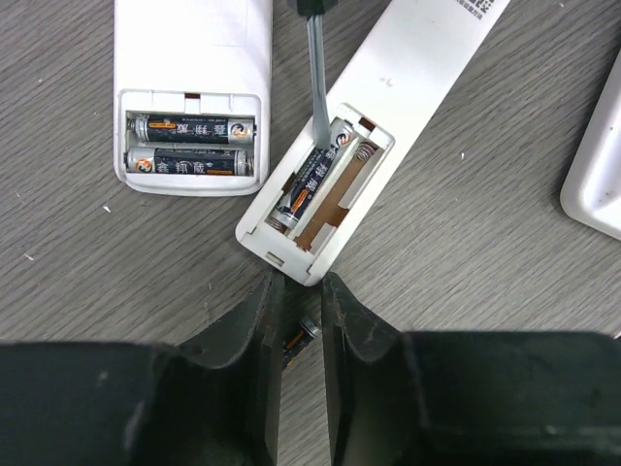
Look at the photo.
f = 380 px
**Question:** In the approach direction, what's the distance between the fingertips and the screwdriver located at (317, 68)?
Options: 0.030 m | 0.018 m | 0.011 m
**Answer:** 0.030 m

**Question:** Sideways distance, fingertips to the screwdriver located at (317, 68) (metres)?
**Answer:** right by 0.006 m

**Question:** Guess how far the loose battery located at (299, 336) is from the lens.
Options: 0.051 m | 0.029 m | 0.088 m | 0.153 m
**Answer:** 0.153 m

